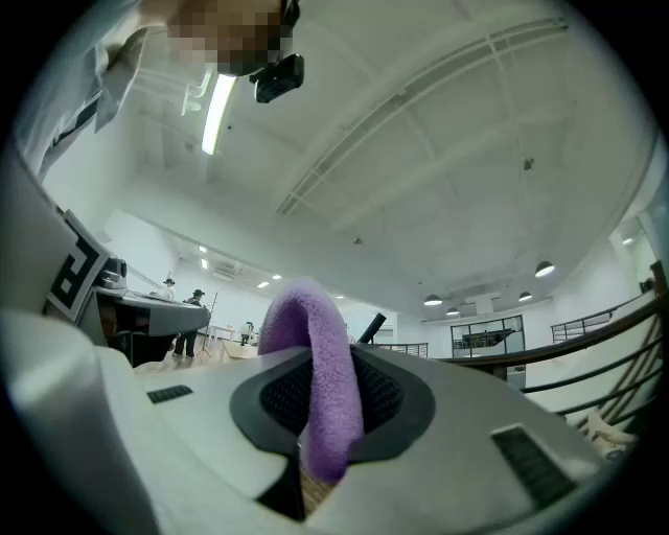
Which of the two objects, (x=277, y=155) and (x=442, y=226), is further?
(x=442, y=226)

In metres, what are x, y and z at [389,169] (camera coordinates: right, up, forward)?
(0.890, 1.561, 2.306)

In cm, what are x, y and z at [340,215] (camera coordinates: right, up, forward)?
(10.8, 107.5, 339.9)

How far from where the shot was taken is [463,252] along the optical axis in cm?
363.6

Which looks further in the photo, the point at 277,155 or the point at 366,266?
the point at 366,266

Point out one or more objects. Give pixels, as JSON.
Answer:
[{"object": "cloth", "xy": [318, 381]}]

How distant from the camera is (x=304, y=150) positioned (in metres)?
2.05

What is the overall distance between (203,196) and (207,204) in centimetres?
18.1

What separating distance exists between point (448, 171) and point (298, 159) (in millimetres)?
2479

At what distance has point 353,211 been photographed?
3215mm

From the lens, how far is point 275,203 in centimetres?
287.1

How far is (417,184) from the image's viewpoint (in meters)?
2.34

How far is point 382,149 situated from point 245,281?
6.69 m

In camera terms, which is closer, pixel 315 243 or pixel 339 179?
pixel 339 179

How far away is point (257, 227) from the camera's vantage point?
9.275 ft

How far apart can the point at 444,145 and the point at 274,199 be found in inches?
120.47

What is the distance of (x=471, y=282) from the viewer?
4827mm

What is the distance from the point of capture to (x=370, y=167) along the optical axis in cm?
232.7
